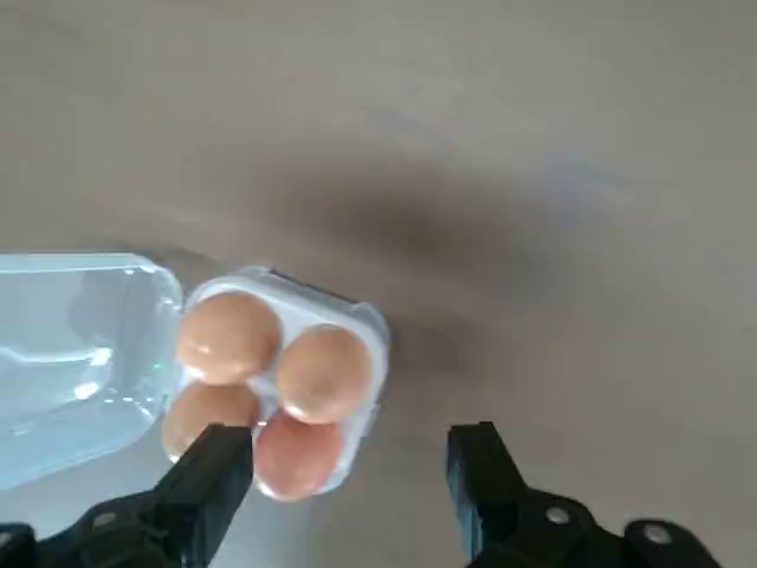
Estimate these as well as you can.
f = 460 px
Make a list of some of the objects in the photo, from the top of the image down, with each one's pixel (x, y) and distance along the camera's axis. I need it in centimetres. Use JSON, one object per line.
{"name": "clear plastic egg carton", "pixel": [299, 307], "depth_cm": 21.7}
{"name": "brown egg", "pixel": [227, 337], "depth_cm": 19.8}
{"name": "brown egg", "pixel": [324, 375], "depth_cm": 21.3}
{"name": "brown egg", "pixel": [200, 405], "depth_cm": 21.9}
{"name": "brown egg", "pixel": [293, 459], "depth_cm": 21.8}

